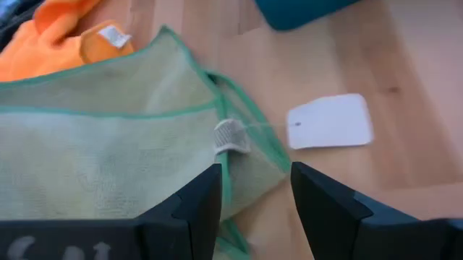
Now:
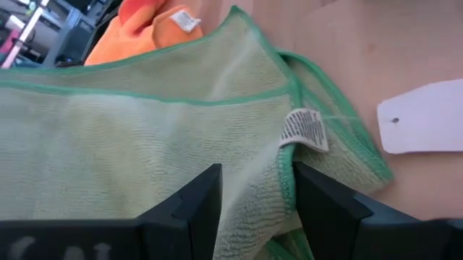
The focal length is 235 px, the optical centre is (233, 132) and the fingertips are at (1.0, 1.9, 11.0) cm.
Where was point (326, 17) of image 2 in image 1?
[243, 43]
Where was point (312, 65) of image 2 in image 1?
[232, 82]
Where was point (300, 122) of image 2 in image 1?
[229, 131]
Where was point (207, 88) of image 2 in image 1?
[141, 103]
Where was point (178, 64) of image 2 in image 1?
[110, 79]
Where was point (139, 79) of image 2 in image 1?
[68, 94]
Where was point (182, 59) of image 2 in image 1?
[114, 74]
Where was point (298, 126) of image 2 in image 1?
[228, 134]
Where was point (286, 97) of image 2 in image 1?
[214, 110]
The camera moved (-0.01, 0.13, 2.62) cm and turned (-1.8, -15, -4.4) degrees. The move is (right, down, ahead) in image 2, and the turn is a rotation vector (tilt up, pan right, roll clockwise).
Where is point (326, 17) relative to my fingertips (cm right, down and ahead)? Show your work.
Match in image 1: (243, 43)
Lens distortion: small
With the camera's turn undone = (243, 43) rotated by (1.8, 15, 4.4) degrees = (315, 33)
Parallax in y = 33 - 17 = 16 px
Pixels from centre = 33 - 132 = -99 px
Depth = (focal length · move down - pixels from centre · move ahead) / parallax = (235 · 0.13 - (-99) · 2.62) / 16 = (30.55 - (-259.38)) / 16 = 289.93 / 16 = 18.1 cm
Right of the camera = (x - centre x) · depth / focal length = (326 - 233) · 18.1 / 235 = 7.2 cm
Down from the camera = (y - centre y) · depth / focal length = (17 - 132) · 18.1 / 235 = -8.9 cm
From the fingertips = (right, down, depth) - fingertips = (7.2, -8.9, 18.1) - (1.0, 1.9, 11.0) = (6.2, -10.8, 7.1) cm
Between the fingers? no
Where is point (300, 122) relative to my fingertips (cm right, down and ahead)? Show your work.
Match in image 1: (229, 131)
Lens distortion: small
With the camera's turn undone = (229, 131) rotated by (1.8, 15, 4.4) degrees = (292, 126)
Parallax in x = 292 - 300 = -8 px, too small to triangulate
Depth by eye ≈ 12.6 cm
Right of the camera = (x - centre x) · depth / focal length = (300 - 233) · 12.6 / 235 = 3.6 cm
Down from the camera = (y - centre y) · depth / focal length = (122 - 132) · 12.6 / 235 = -0.5 cm
From the fingertips = (right, down, depth) - fingertips = (3.6, -0.5, 12.6) - (1.0, 1.9, 11.0) = (2.6, -2.4, 1.6) cm
Between the fingers? no
